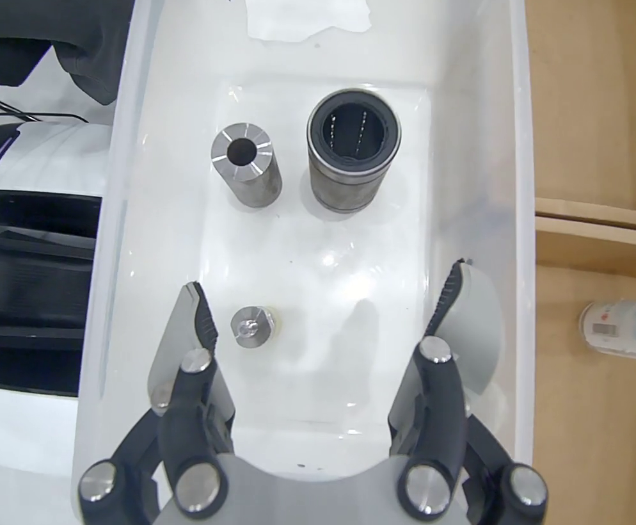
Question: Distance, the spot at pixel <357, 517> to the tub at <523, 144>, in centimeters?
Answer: Approximately 16.0 centimeters

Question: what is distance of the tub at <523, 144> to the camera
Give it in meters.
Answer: Approximately 0.138 meters

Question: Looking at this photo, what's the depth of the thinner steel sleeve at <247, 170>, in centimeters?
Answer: Approximately 18.7 centimeters

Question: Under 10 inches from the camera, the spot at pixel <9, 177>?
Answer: No

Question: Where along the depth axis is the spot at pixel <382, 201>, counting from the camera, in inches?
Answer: Approximately 9.2 inches

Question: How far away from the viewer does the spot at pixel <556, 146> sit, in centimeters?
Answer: Approximately 23.4 centimeters

